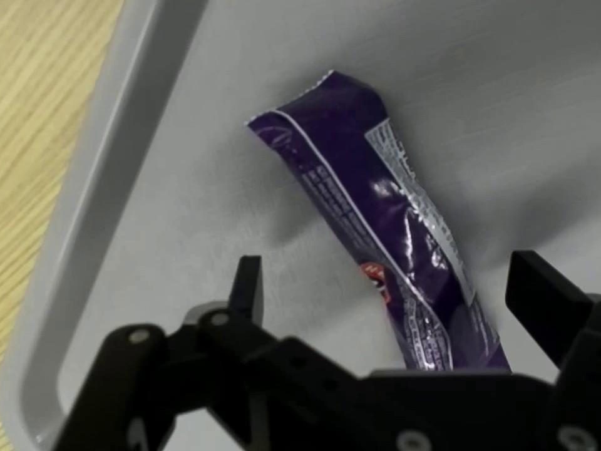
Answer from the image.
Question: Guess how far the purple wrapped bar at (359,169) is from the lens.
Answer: About 14.2 centimeters.

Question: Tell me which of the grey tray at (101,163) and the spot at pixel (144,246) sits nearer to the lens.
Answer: Pretty sure it's the grey tray at (101,163).

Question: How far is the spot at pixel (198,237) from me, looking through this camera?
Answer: The camera is 18.8 centimeters from the spot at pixel (198,237).

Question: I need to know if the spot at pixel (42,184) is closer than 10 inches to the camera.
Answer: Yes.

